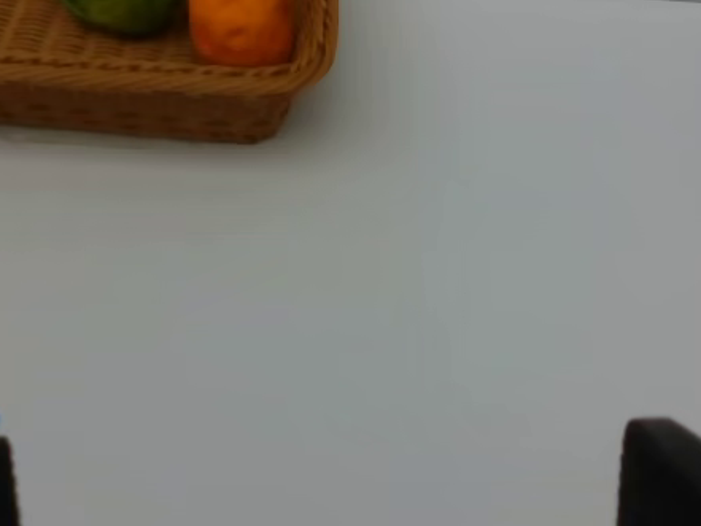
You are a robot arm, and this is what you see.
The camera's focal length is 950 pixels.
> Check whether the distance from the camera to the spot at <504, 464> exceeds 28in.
No.
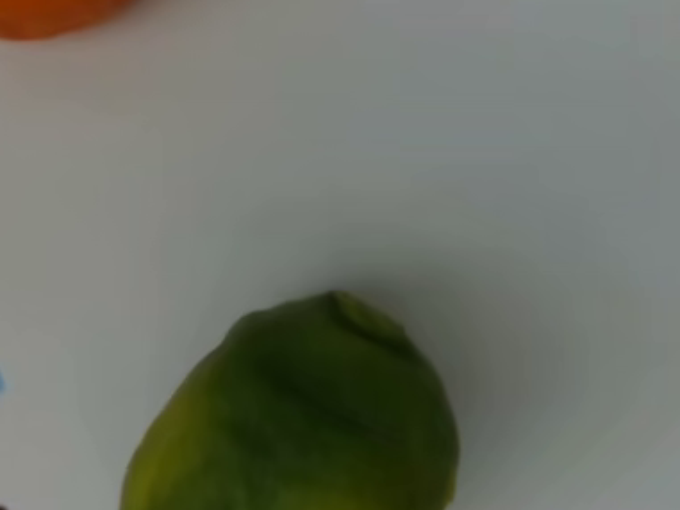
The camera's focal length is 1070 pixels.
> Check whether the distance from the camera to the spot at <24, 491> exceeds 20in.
No.
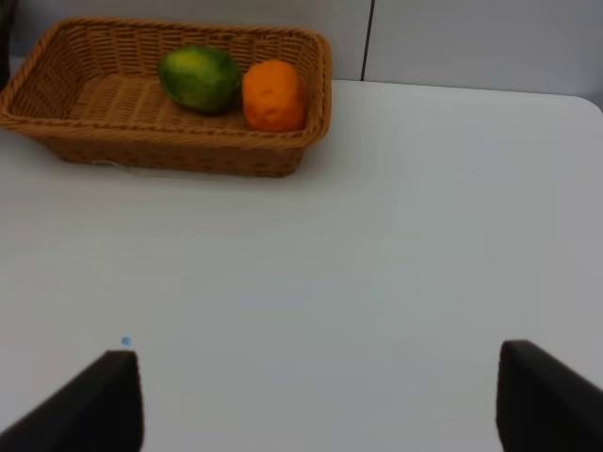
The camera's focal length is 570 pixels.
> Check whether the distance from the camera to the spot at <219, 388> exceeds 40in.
No.
